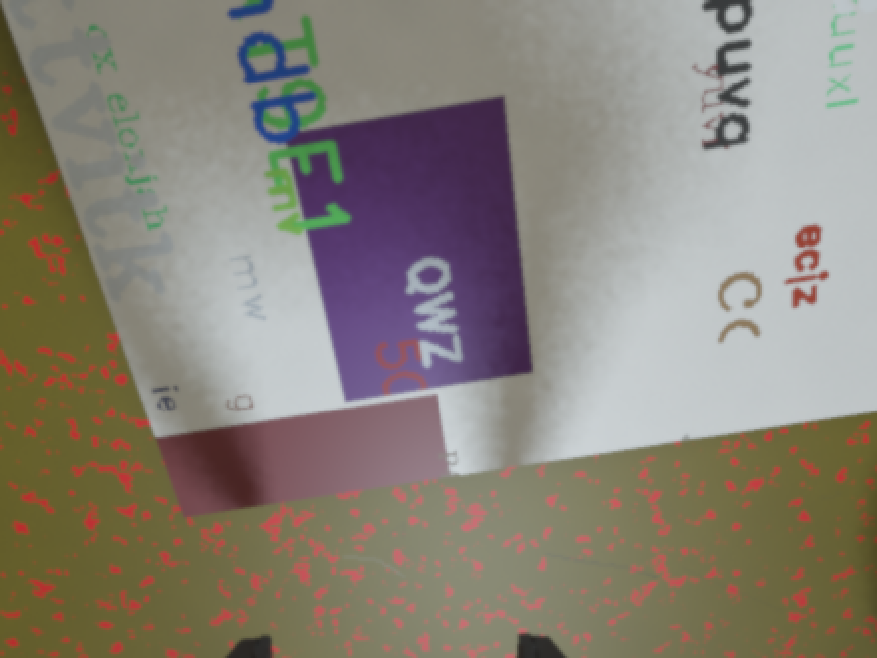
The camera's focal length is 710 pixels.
fingertip plane to the book (m):
0.020
the book left/right from fingers (m; positive means left):
-0.026
pixel (382, 533) offset from gripper (L/R) (m; use signs: + is left):
0.003
pixel (382, 533) approach depth from fingertips (m):
0.046
